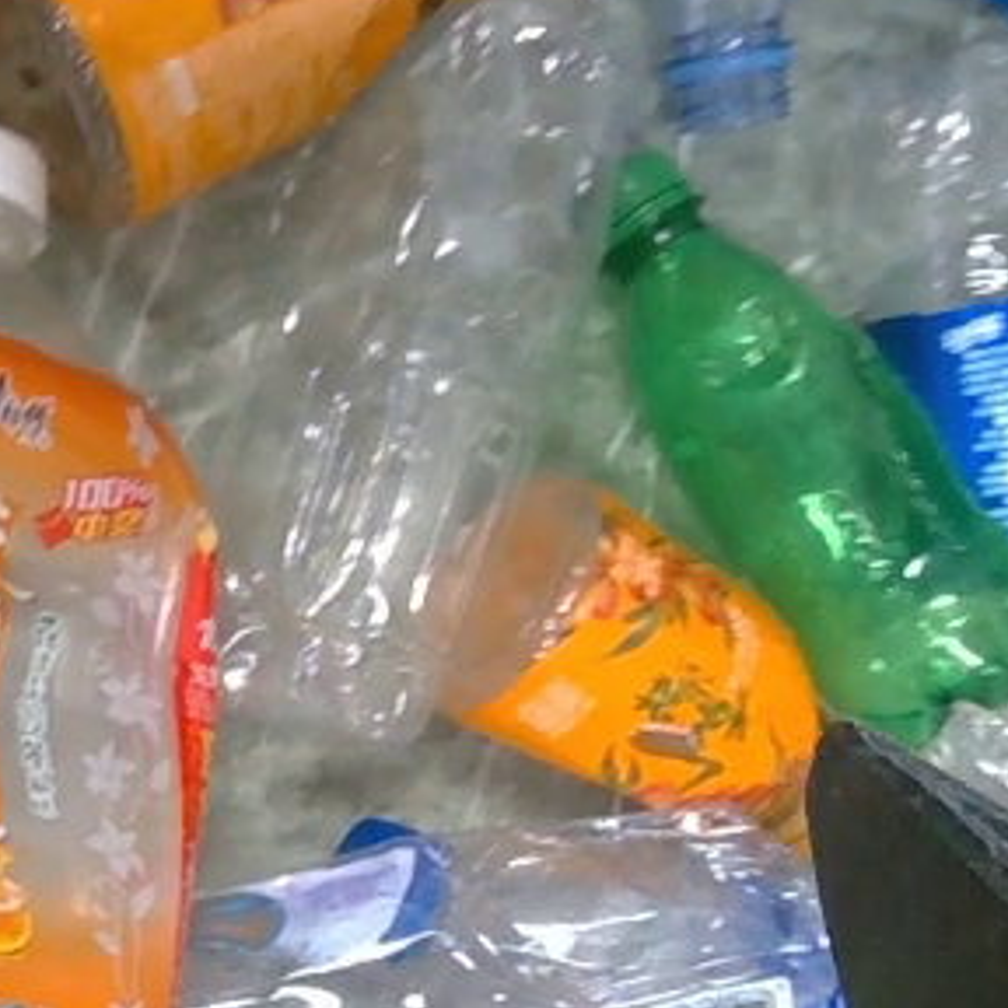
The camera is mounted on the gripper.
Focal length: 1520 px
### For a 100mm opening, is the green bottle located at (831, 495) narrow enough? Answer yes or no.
yes

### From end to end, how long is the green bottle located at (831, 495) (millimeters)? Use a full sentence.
The estimate for the length of the green bottle located at (831, 495) is 149mm.

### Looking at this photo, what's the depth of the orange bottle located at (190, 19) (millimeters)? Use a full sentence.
In this image, the depth of the orange bottle located at (190, 19) is roughly 295mm.

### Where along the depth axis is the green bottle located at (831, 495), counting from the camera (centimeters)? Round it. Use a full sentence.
Along the camera's viewing axis, the green bottle located at (831, 495) is 36cm out.

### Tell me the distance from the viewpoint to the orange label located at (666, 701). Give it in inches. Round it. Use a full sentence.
The distance between the lens and the orange label located at (666, 701) is 13in.

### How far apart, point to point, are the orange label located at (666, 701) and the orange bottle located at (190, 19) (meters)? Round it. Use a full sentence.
The estimated distance from the orange bottle located at (190, 19) to the orange label located at (666, 701) is 0.17m.

